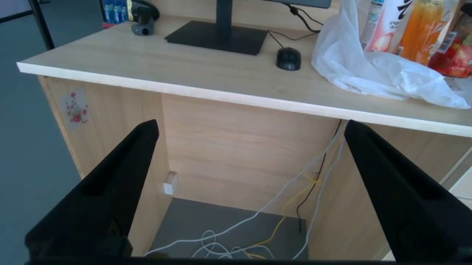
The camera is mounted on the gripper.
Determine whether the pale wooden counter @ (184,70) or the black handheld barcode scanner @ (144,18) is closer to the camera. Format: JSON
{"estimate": "pale wooden counter"}
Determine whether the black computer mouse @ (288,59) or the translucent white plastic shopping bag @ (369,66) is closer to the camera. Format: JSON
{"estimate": "translucent white plastic shopping bag"}
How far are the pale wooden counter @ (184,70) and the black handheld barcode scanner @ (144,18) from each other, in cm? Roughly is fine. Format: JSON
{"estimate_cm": 28}
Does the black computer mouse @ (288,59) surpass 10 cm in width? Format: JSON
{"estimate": false}
